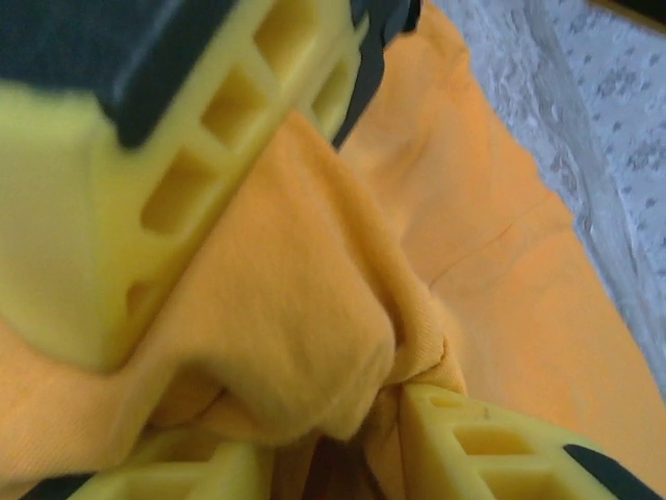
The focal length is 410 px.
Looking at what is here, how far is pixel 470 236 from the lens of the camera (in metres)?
0.310

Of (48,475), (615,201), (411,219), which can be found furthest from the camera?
(615,201)

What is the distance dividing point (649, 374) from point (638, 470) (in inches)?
4.15

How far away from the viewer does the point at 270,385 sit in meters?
0.062

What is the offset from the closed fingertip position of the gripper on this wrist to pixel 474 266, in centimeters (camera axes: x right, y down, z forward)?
(10.2, -2.4, 20.6)

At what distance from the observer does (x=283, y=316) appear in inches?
2.45

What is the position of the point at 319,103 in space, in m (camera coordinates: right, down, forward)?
(-0.003, -0.026, 0.072)

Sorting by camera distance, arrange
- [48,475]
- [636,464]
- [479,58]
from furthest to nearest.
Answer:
1. [479,58]
2. [636,464]
3. [48,475]

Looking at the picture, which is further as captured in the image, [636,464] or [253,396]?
[636,464]

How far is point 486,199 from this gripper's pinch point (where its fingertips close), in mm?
288

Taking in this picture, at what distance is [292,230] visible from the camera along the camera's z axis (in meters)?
0.063

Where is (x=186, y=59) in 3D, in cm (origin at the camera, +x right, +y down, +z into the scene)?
(-1.4, -1.8, 3.9)

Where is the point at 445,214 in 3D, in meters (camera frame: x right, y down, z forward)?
(0.083, -0.027, 0.303)

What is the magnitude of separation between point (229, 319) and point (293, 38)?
4.0 centimetres

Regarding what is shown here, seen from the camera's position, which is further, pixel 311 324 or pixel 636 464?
pixel 636 464

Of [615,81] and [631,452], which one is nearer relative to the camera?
[631,452]

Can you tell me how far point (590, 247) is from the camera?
416 mm

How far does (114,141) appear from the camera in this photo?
0.037m

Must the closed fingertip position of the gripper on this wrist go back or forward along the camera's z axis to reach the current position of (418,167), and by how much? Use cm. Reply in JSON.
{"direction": "forward", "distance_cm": 21.3}

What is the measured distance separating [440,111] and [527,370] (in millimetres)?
219

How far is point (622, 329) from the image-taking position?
0.388 meters

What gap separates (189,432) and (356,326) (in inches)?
1.44

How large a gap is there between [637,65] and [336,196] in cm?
66.1

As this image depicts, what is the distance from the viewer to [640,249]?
0.485m

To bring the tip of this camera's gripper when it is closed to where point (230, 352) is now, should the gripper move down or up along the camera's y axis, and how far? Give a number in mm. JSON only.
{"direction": "up", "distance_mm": 20}

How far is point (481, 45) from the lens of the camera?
1.451 feet
